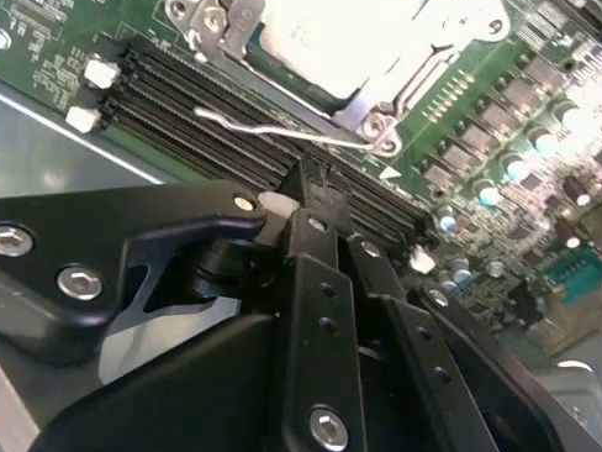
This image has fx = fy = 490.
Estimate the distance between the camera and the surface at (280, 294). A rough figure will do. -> ~9 centimetres
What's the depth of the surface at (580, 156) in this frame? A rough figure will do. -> ~20 centimetres
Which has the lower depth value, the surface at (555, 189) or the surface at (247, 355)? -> the surface at (247, 355)
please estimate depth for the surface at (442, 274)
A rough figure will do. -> ~23 centimetres
